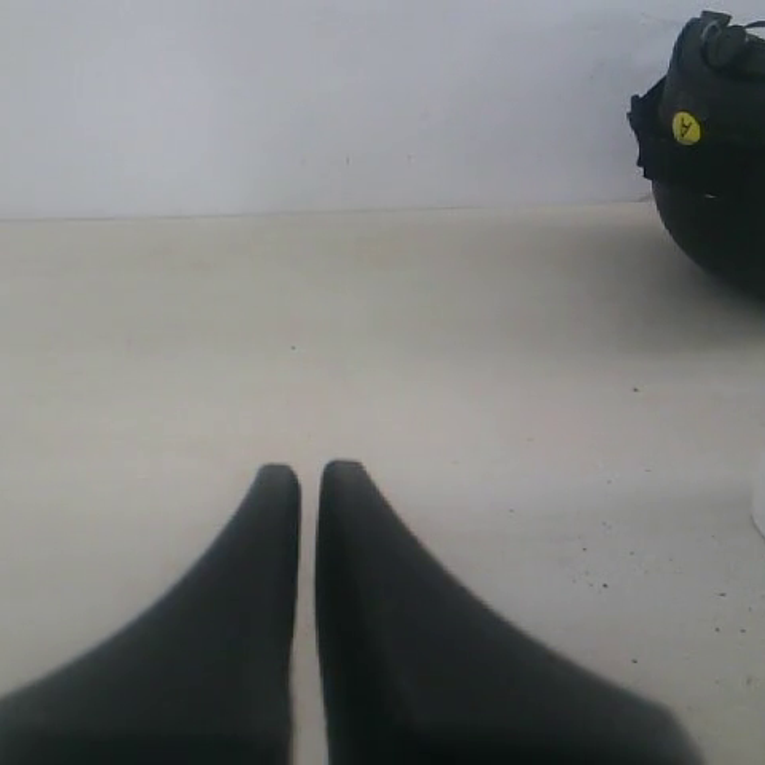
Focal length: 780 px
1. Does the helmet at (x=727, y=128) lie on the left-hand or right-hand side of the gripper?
Right.
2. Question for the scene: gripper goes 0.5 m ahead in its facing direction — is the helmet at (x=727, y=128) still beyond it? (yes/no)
No.
